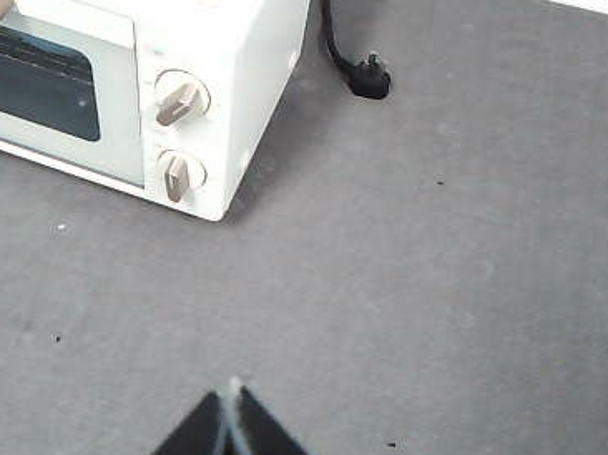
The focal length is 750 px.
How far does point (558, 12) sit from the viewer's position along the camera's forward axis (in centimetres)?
83.3

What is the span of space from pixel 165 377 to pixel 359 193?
23.7 cm

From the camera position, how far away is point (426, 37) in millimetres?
781

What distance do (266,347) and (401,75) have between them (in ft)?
1.07

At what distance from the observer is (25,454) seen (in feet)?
1.56

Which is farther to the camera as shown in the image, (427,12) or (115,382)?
(427,12)

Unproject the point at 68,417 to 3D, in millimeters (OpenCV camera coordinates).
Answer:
(-160, 130, 494)

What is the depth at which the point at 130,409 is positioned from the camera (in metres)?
0.51

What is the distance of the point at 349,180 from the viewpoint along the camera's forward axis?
65.7 centimetres

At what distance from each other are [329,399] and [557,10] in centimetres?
52.3

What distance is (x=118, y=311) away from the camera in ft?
1.79

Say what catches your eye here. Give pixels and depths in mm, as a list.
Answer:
- oven [47,17]: 456 mm

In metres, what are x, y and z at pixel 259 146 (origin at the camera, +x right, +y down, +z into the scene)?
(-0.039, -0.071, 0.664)

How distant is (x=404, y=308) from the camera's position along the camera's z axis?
0.59m

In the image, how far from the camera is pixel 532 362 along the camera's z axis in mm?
580

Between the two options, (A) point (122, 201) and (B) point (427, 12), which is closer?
(A) point (122, 201)

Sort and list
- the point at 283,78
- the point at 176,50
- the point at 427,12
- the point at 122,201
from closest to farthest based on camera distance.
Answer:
the point at 176,50 → the point at 122,201 → the point at 283,78 → the point at 427,12

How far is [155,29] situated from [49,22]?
7.3 cm
